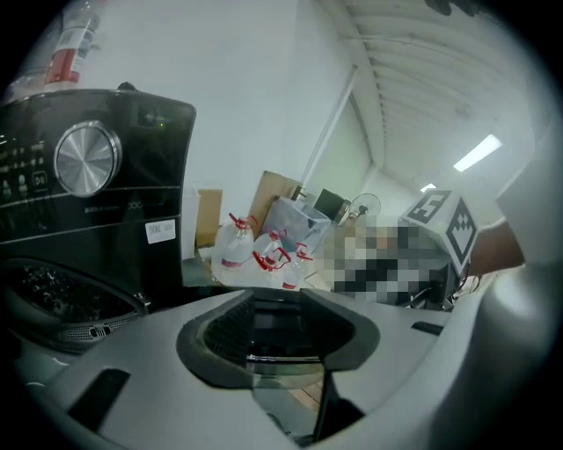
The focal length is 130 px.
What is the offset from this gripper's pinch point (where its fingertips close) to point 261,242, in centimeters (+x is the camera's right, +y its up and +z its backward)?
(-14.4, -8.2, -94.1)

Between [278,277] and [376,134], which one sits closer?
[278,277]

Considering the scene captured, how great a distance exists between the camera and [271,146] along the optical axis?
1010 millimetres

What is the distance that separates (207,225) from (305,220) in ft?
2.64

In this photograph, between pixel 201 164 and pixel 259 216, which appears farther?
pixel 259 216

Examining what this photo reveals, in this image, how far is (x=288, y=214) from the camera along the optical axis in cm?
124.7

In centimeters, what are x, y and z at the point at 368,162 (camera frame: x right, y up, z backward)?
(274.3, 194.7, -339.5)

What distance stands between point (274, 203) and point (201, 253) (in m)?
0.83

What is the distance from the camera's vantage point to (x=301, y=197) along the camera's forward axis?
152.0 cm

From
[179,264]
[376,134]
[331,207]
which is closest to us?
[179,264]

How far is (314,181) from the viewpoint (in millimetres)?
2022

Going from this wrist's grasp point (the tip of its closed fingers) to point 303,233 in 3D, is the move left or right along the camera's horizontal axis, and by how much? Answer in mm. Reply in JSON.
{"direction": "right", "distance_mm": 205}

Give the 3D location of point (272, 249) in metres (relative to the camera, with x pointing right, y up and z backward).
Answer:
(-0.050, -0.186, -1.021)

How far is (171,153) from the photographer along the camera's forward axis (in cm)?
11.0

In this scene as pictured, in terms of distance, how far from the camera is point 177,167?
12.2 cm

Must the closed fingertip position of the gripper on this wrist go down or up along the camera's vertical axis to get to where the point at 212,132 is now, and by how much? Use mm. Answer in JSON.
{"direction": "up", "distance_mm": 626}

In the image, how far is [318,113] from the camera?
1081 mm

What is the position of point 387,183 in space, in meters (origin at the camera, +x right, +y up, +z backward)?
(4.046, 1.573, -4.004)

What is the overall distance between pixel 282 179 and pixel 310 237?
643 millimetres

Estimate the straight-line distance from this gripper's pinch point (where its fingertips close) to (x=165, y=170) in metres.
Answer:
0.17

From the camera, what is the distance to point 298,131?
3.557 feet

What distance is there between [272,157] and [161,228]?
3.693ft

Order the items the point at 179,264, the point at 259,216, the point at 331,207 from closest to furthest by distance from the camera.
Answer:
1. the point at 179,264
2. the point at 259,216
3. the point at 331,207

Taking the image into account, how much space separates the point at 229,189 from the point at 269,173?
40.1 cm

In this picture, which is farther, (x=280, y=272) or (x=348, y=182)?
(x=348, y=182)

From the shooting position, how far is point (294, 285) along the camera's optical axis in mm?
1036

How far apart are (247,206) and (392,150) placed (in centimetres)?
414.2
